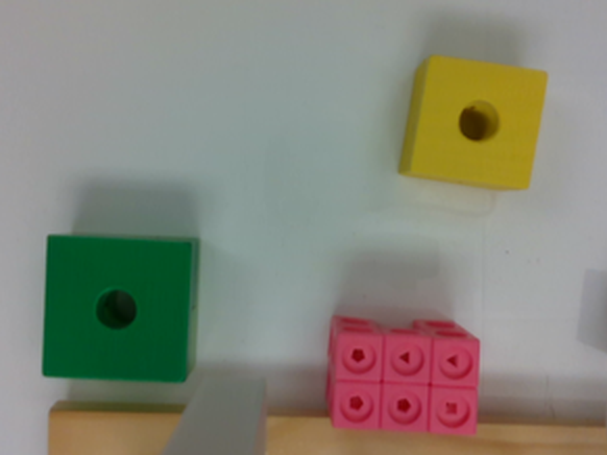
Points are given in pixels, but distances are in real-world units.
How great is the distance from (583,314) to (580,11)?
137 millimetres

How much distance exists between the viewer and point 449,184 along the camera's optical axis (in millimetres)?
291

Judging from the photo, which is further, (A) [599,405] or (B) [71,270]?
(A) [599,405]

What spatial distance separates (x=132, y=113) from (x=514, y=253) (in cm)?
18.4

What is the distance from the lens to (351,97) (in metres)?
0.291

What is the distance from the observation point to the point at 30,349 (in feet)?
0.947

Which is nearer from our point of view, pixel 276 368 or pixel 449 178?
pixel 449 178

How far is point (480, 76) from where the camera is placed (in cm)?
26.4

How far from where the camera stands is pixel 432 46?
291mm

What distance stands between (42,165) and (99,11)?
0.073 meters

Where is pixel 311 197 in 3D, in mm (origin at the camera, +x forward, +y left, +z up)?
(290, -4, 14)

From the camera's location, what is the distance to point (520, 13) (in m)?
0.292

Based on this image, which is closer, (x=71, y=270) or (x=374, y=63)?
(x=71, y=270)

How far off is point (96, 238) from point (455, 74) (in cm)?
16.1

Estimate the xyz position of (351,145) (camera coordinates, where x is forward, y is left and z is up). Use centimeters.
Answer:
(29.1, -2.2, 3.7)

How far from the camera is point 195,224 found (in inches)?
11.39

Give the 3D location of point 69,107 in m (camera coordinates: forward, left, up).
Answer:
(0.288, 0.105, 0.054)

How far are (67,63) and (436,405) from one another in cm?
21.6

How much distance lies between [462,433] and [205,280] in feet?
0.416

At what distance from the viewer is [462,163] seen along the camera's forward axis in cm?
26.4

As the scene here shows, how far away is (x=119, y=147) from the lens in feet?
0.945
